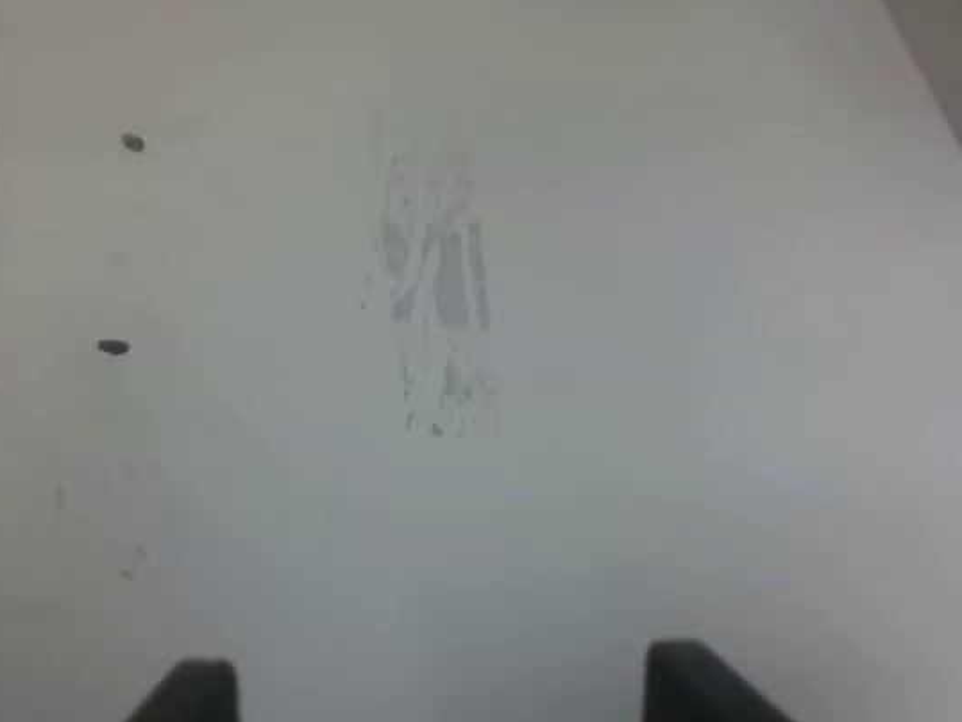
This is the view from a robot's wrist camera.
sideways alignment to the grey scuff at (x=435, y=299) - 0.019 m to the right
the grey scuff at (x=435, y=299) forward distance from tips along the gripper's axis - 0.366 m
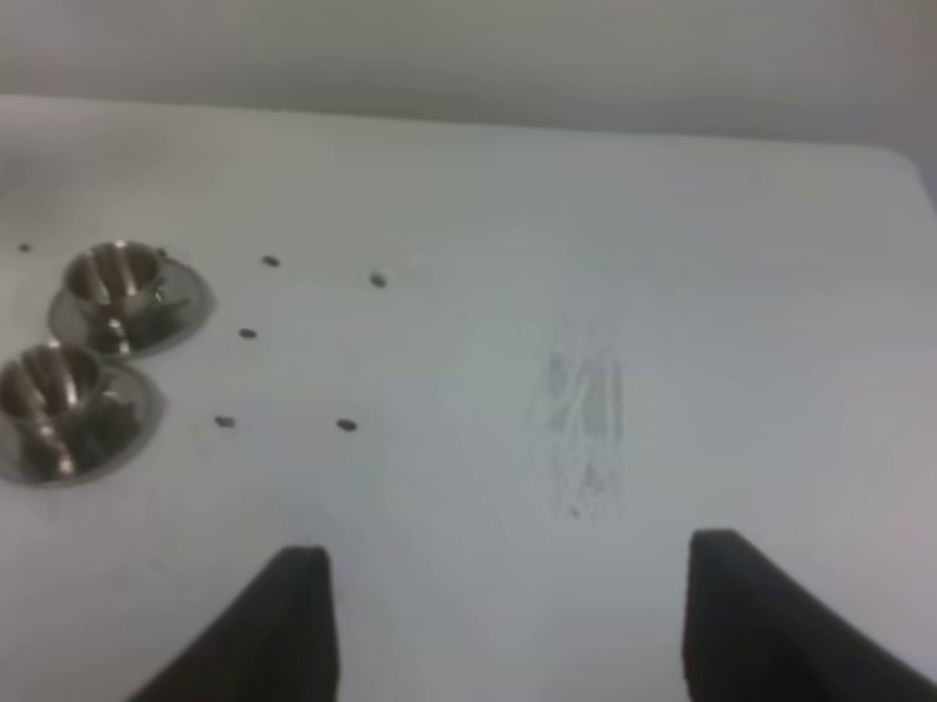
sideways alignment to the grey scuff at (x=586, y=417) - 0.069 m to the right
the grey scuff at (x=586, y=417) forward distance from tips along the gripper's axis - 0.376 m
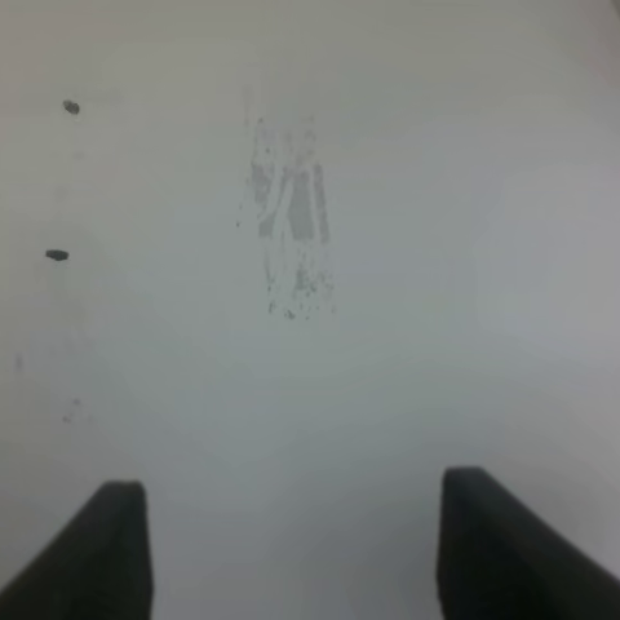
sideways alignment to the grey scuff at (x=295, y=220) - 0.022 m to the right
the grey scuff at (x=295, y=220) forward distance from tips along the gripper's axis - 0.367 m
